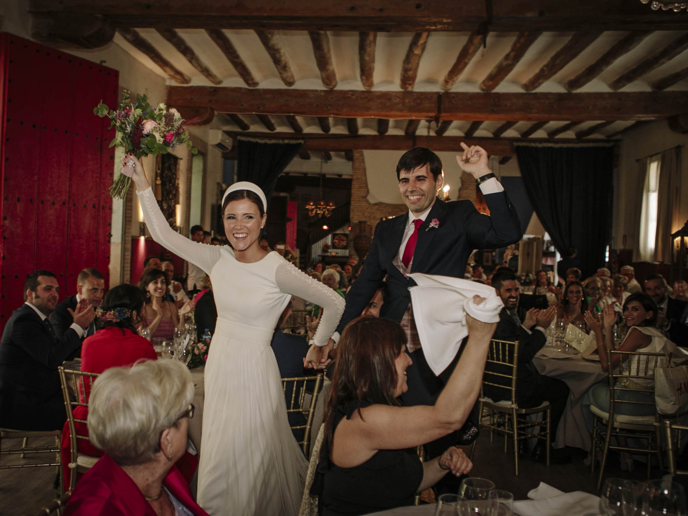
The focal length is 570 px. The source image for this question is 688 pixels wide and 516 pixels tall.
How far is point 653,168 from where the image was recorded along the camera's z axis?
1112 cm

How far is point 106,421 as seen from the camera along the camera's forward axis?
1359mm

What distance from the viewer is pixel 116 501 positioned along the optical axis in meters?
1.25

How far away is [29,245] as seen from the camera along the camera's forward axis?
5.05m

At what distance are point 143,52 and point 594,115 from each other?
6.81 meters

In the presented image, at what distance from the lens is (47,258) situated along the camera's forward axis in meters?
5.20

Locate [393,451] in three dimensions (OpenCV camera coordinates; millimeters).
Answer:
(147, 577, 1688)

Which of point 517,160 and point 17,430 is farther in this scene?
point 517,160

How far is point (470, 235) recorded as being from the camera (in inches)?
86.5

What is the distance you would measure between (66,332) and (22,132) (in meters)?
2.42

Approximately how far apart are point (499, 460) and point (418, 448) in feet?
8.23

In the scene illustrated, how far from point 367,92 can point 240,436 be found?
7719 millimetres

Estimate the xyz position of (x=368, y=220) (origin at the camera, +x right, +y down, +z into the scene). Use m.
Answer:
(0.62, -0.95, 14.22)

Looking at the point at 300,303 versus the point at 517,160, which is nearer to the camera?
the point at 300,303

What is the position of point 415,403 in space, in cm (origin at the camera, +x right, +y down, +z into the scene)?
(27, 55, 212)

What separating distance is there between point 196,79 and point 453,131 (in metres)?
5.85

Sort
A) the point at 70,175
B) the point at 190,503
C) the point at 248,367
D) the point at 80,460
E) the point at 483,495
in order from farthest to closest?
the point at 70,175
the point at 80,460
the point at 248,367
the point at 190,503
the point at 483,495

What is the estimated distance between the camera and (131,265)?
8031 millimetres

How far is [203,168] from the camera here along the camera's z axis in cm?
1195

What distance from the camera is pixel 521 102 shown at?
8.97 meters

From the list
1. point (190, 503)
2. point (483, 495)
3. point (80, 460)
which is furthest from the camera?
point (80, 460)

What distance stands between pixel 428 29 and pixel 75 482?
5126 mm

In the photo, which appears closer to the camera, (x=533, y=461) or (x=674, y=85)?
(x=533, y=461)
